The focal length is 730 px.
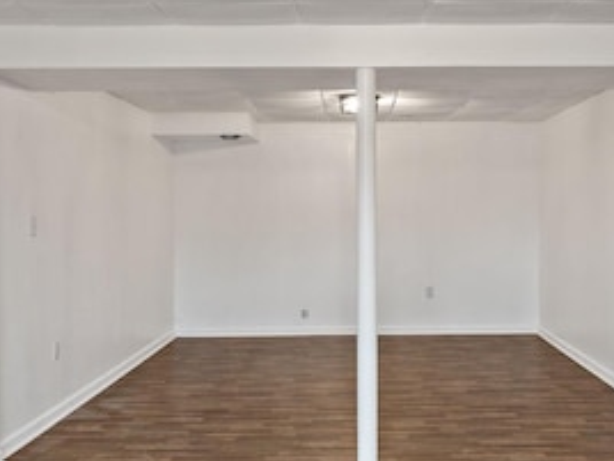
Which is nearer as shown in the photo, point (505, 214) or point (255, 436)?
point (255, 436)

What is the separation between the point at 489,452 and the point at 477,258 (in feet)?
13.8

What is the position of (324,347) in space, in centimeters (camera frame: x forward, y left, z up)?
(749, -19, -120)

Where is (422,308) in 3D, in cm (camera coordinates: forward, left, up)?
(820, -133, -88)

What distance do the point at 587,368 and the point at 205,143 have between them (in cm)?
468

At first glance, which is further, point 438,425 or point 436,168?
point 436,168

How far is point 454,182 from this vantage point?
8156 mm

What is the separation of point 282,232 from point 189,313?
139 cm

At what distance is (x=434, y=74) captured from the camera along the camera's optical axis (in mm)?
4072

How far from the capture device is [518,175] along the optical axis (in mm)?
8102

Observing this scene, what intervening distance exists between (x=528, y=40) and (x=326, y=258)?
4770 mm

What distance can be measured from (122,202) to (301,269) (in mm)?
2524

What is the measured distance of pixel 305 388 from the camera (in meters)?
5.80

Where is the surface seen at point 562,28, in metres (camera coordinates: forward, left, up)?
(3.76, -1.36, 1.07)

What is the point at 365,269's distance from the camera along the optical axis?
402 centimetres

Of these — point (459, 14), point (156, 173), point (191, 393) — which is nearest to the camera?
point (459, 14)

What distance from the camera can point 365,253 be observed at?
4030 millimetres

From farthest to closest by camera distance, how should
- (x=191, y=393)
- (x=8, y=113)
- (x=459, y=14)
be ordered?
(x=191, y=393) > (x=8, y=113) > (x=459, y=14)

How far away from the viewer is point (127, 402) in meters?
5.49

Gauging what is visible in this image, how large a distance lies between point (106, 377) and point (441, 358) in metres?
2.95

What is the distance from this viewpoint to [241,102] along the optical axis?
670 cm

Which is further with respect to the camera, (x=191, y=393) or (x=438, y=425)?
(x=191, y=393)

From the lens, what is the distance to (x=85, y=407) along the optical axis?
5.38 m
